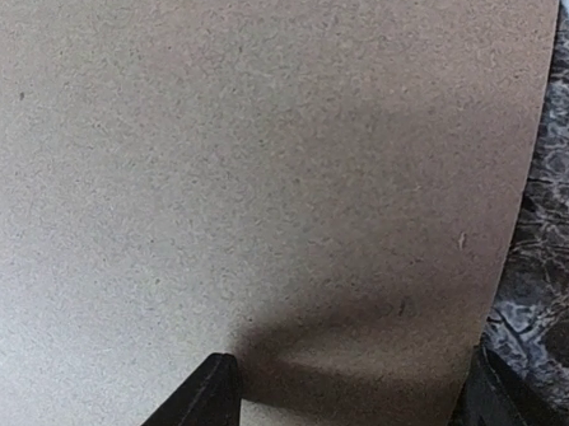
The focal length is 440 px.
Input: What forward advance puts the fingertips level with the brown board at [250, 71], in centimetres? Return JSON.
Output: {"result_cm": 4}
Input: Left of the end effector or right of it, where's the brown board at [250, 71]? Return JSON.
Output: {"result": "left"}
